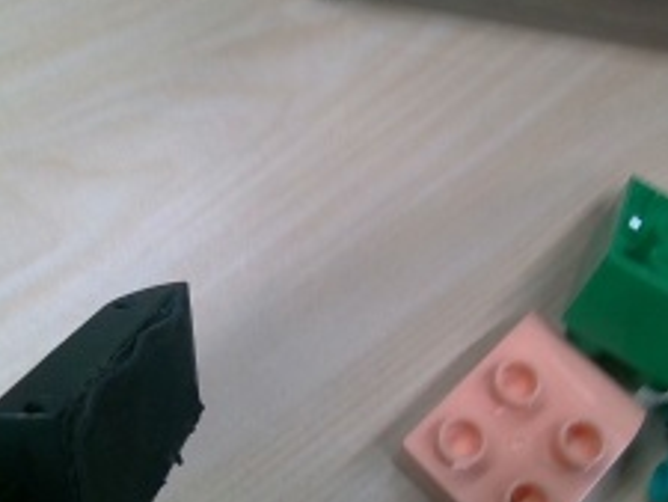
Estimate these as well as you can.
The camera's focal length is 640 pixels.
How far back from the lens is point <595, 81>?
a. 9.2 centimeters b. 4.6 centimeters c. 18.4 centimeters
c

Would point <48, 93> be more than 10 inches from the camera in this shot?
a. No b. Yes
a

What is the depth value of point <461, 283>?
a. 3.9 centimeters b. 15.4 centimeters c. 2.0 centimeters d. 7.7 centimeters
b

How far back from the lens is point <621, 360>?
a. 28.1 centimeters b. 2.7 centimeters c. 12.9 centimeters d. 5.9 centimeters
c

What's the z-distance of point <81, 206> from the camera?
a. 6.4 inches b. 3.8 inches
a

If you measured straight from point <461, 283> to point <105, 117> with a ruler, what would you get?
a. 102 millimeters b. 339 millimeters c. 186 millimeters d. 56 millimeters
a

